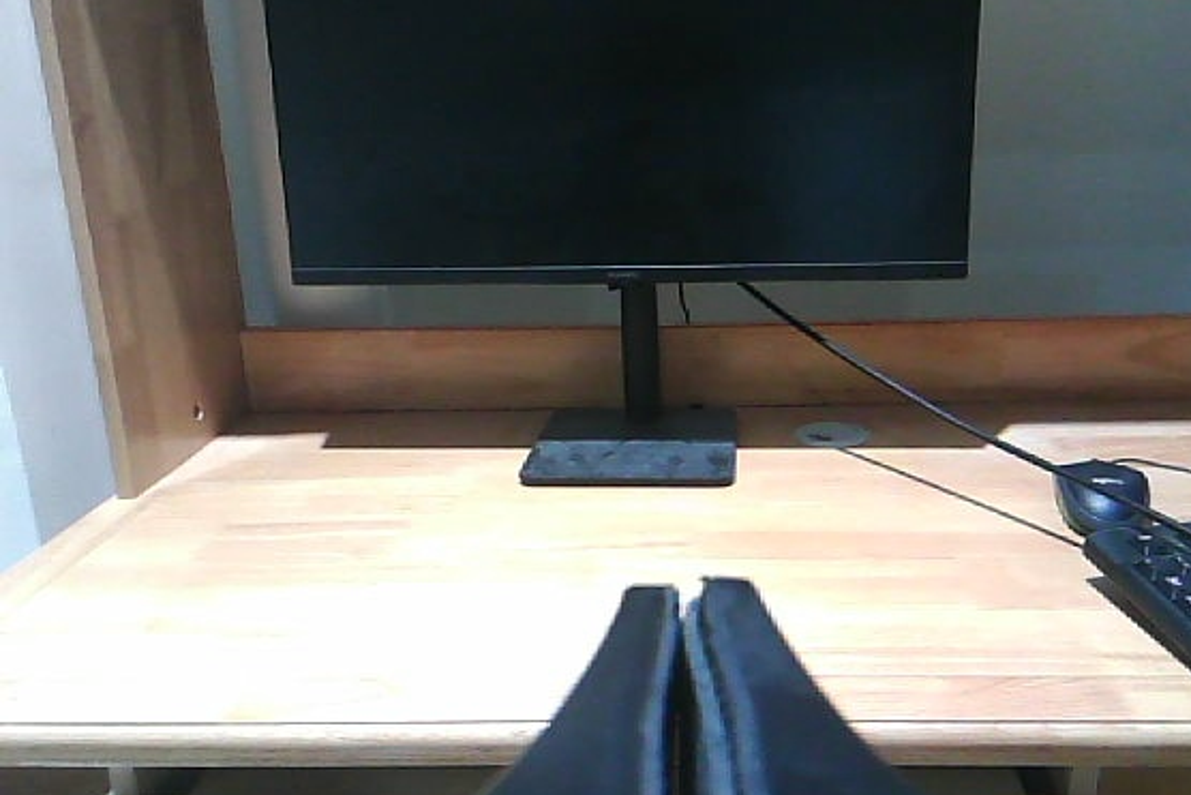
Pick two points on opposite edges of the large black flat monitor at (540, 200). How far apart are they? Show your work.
True span ≈ 52.1 cm
Edge pixels: (285, 200), (969, 200)
Apparent span = 969 − 285 = 684 px
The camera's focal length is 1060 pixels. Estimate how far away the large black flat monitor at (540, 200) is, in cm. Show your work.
Depth = focal length × true span / apparent span = 1060 × 52.1 / 684 = 80.7 cm
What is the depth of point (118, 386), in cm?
80.4
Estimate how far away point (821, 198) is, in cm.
81.3
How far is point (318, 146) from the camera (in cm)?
80.9
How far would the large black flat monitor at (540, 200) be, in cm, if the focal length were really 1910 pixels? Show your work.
Depth = focal length × true span / apparent span = 1910 × 52.1 / 684 = 145.5 cm
